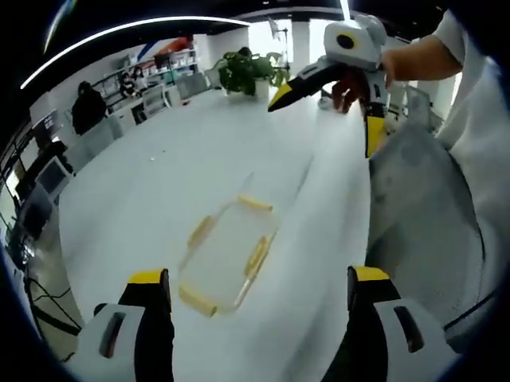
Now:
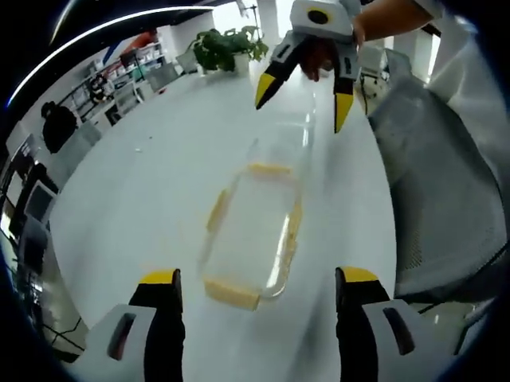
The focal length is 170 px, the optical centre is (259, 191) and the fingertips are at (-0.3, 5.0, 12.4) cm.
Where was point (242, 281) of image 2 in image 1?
[206, 291]
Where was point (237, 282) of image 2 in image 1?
[202, 292]
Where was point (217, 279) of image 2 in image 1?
[186, 286]
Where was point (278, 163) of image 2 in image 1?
[263, 200]
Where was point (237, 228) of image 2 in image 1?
[212, 250]
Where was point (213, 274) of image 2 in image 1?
[184, 282]
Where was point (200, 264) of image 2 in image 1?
[179, 271]
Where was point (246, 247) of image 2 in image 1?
[216, 267]
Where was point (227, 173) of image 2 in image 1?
[223, 198]
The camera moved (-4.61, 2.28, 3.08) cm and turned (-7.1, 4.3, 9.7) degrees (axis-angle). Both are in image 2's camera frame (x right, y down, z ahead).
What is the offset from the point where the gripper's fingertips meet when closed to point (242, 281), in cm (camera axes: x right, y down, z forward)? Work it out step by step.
In image 1: (206, 291)
Lens distortion: too large to triangulate
Depth ≈ 17.6 cm
Right of the camera ≈ -2.0 cm
Down from the camera ≈ 10.3 cm
Offset = (right, down, depth) - fingertips = (-2.0, 10.3, 17.6) - (-0.3, 5.0, 12.4) = (-1.7, 5.3, 5.2) cm
Is that point where the fingertips would close? no
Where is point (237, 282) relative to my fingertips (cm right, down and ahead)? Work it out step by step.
In image 1: (202, 292)
Lens distortion: too large to triangulate
Depth ≈ 17.6 cm
Right of the camera ≈ -2.5 cm
Down from the camera ≈ 10.5 cm
Offset = (right, down, depth) - fingertips = (-2.5, 10.5, 17.6) - (-0.3, 5.0, 12.4) = (-2.2, 5.5, 5.2) cm
Is that point where the fingertips would close? no
